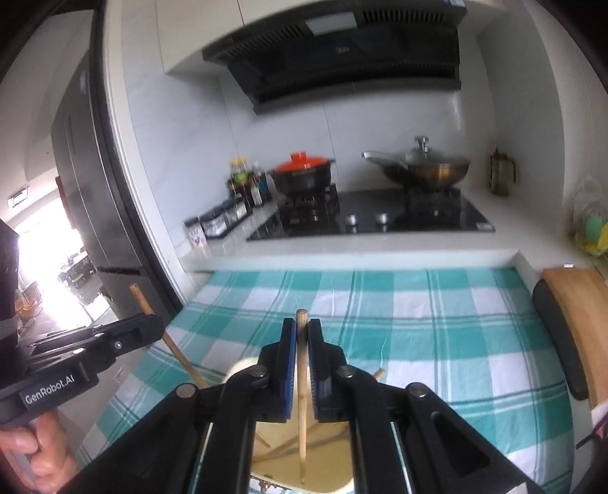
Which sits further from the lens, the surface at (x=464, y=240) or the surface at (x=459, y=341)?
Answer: the surface at (x=464, y=240)
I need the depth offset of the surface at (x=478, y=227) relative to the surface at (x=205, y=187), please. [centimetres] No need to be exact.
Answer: roughly -39 centimetres
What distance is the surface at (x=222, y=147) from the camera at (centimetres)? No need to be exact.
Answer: roughly 97 centimetres
